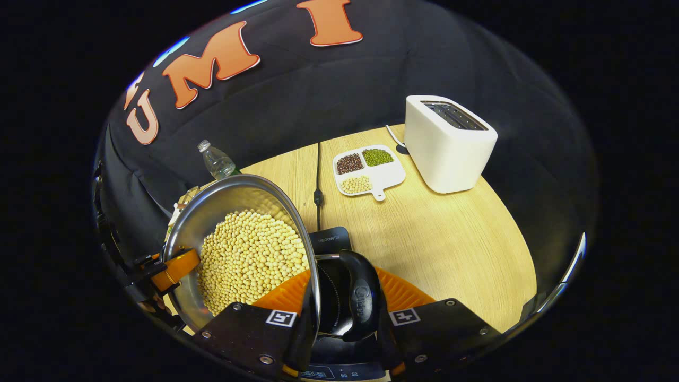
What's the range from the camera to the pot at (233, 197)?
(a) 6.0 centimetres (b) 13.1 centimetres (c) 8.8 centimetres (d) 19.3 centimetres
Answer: (d)
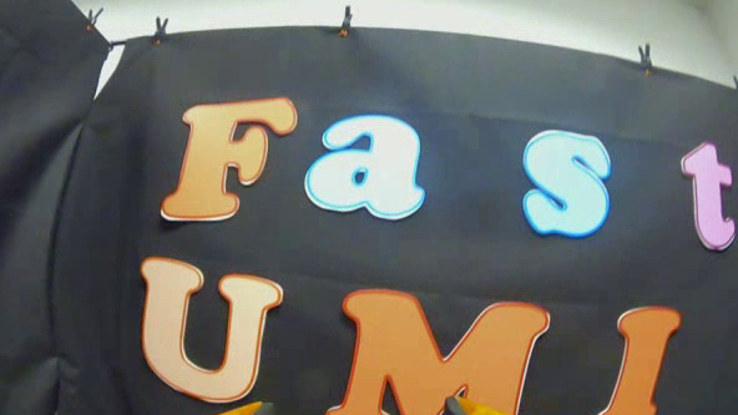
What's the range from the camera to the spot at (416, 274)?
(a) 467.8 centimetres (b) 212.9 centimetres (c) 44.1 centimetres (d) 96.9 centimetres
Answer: (c)
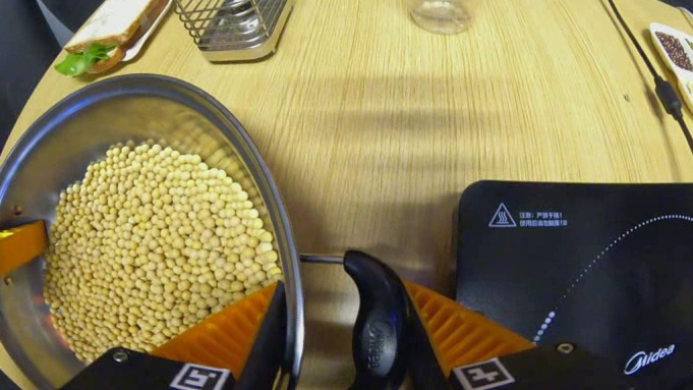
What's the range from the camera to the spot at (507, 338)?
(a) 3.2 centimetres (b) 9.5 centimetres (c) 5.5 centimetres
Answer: (b)
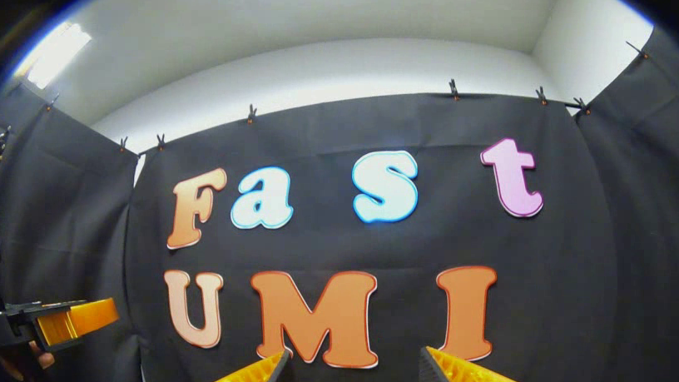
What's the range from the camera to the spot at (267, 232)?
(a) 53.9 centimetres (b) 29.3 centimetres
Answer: (a)
